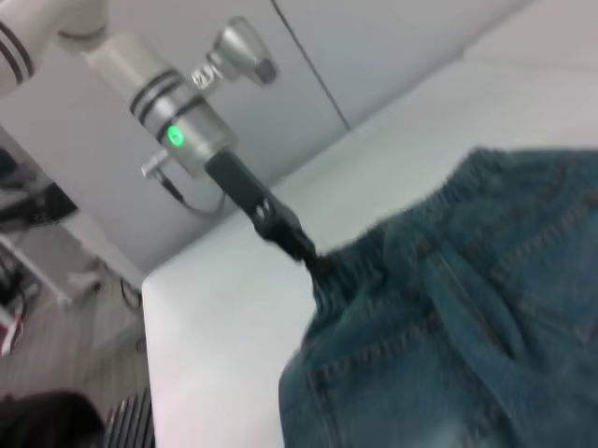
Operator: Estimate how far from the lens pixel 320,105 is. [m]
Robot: The depth is 0.792 m.
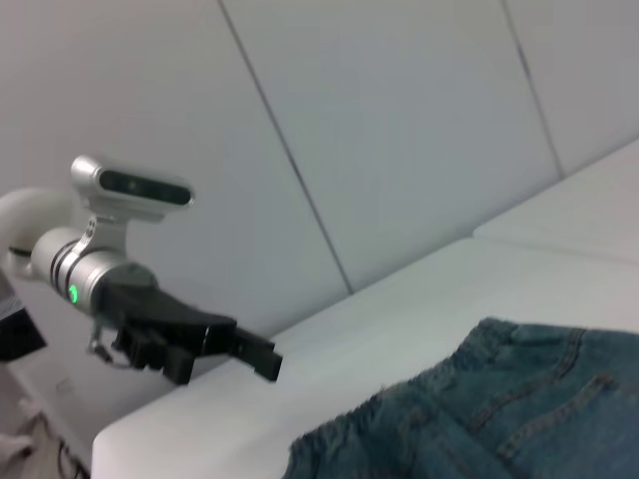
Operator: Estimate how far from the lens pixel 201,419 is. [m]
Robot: The depth is 0.691 m.
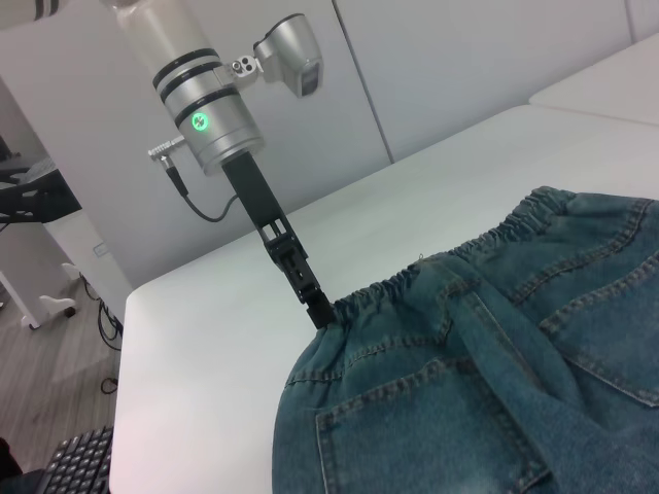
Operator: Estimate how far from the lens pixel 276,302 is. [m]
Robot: The depth is 0.589 m.
